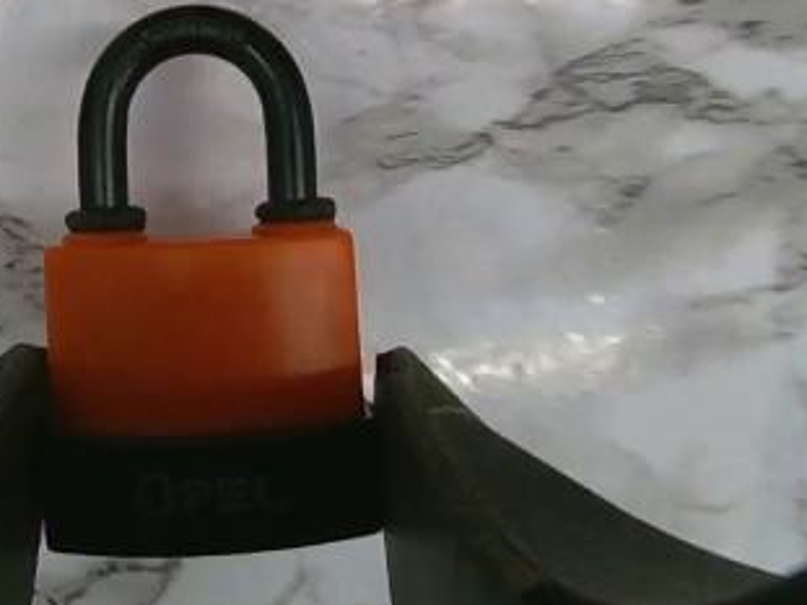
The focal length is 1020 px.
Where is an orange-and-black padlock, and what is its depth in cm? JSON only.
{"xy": [214, 434], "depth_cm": 12.8}
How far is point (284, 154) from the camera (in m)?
0.137
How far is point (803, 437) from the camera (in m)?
0.200
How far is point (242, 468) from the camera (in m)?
0.127
